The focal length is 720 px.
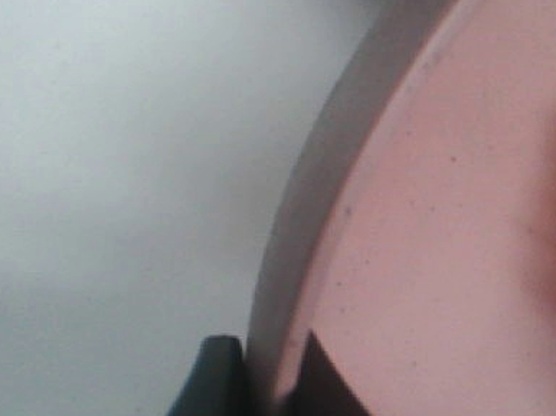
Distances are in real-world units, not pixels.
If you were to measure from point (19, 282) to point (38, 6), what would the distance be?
77 millimetres

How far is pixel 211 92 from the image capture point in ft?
0.70

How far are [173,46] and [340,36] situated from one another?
0.06 m

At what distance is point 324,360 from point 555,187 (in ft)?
0.22

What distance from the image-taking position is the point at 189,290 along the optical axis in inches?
9.14

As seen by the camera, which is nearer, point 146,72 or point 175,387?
point 146,72

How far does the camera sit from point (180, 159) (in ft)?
0.70

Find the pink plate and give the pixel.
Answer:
[458,239]

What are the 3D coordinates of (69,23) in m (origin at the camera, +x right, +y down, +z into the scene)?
(-0.054, -0.048, 0.184)

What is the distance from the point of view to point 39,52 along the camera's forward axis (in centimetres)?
18.2

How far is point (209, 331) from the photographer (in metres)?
0.24

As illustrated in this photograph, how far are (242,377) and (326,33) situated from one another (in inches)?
5.80

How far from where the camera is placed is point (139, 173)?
0.21m

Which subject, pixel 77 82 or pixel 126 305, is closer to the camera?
pixel 77 82

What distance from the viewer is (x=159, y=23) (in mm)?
196

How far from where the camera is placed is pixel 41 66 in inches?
7.23

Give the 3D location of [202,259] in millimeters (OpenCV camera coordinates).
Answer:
(-24, 17, 231)
